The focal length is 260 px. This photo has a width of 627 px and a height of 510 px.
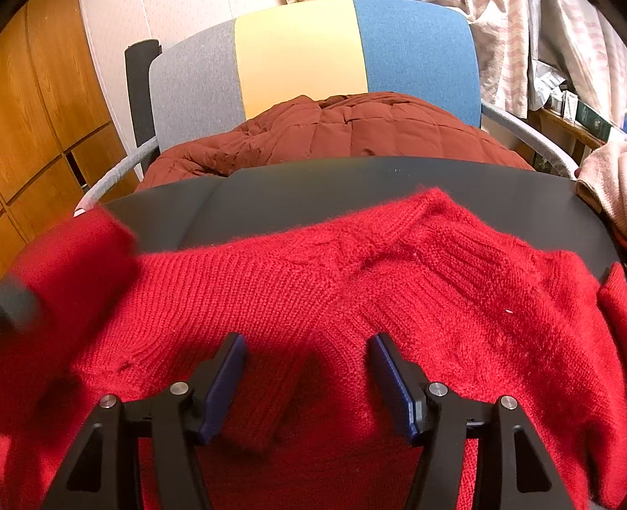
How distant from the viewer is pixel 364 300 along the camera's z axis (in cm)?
12.6

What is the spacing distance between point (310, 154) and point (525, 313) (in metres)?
0.387

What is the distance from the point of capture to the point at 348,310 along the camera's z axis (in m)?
0.123

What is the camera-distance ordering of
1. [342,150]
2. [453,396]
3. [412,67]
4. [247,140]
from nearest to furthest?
[453,396], [342,150], [247,140], [412,67]

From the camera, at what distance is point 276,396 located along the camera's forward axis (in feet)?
0.320

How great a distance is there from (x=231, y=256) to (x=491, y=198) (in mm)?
233

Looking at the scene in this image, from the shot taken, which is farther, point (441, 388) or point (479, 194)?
point (479, 194)

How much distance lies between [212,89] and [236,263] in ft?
2.686

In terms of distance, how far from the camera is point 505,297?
104mm

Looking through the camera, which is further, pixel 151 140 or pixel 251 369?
pixel 151 140

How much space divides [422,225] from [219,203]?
7.81 inches

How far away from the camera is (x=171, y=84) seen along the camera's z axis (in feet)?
2.179

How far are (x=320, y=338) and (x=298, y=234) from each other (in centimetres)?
5.7

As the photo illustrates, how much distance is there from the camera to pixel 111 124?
95.1 cm

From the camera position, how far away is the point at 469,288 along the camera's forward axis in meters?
0.119

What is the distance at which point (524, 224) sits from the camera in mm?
172

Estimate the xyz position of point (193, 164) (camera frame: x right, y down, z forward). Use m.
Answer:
(-0.276, -0.214, 0.525)

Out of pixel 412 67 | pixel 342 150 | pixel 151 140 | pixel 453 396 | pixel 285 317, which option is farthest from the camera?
pixel 151 140

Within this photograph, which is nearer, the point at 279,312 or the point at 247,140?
the point at 279,312

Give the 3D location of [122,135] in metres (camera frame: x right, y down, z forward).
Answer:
(-1.064, -0.695, 1.033)

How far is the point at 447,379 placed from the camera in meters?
0.097

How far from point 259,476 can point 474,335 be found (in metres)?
0.121

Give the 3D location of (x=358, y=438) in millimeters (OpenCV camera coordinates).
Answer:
(19, 75, 85)
